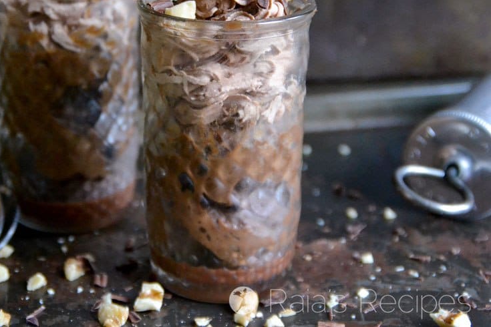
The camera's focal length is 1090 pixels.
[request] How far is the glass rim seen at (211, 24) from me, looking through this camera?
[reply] It's 41.7 centimeters away.
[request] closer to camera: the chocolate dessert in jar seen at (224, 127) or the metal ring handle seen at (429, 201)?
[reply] The chocolate dessert in jar is in front.
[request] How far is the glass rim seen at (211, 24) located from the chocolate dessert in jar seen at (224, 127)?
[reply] That's roughly 4.2 centimeters.
